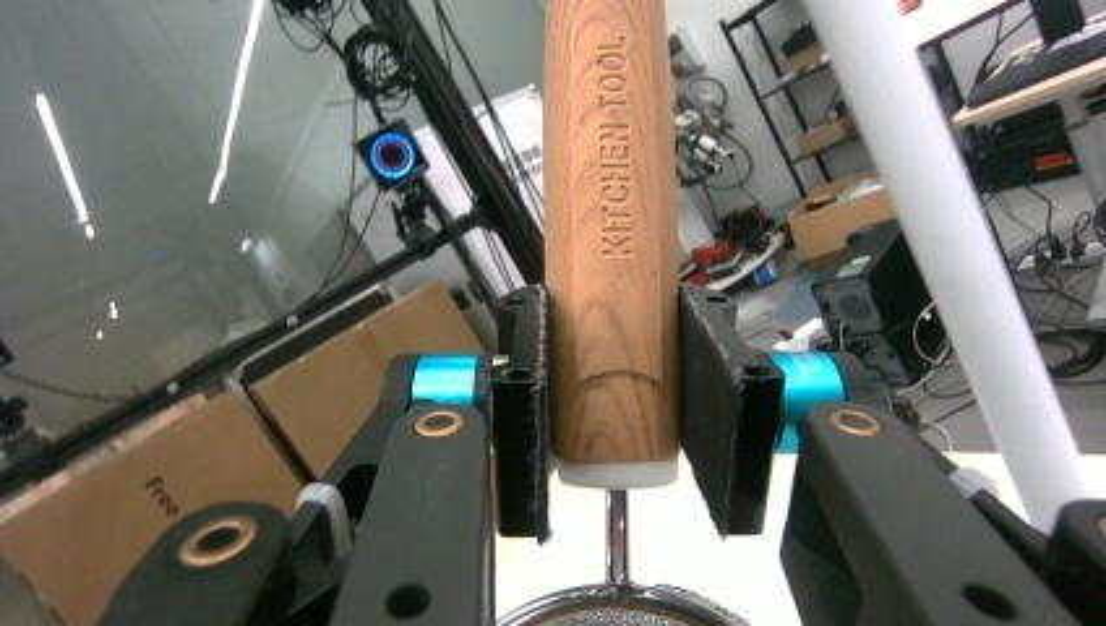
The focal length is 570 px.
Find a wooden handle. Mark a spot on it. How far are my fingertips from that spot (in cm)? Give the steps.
Where the fingertips would meet: pixel (597, 345), depth ≈ 11.2 cm
Wooden handle: pixel (609, 223), depth ≈ 9.8 cm
Forward = object depth - fingertip depth = 9.8 - 11.2 = -1.4 cm
Right of the fingertips ≈ 0.1 cm
Down from the fingertips ≈ -2.2 cm
Straight-line distance = √(forward² + right² + down²) = √((-1.4)² + 0.1² + (-2.2)²) = 2.6 cm
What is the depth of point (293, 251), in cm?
265.3
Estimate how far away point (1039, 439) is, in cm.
16.5
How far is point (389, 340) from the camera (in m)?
2.023
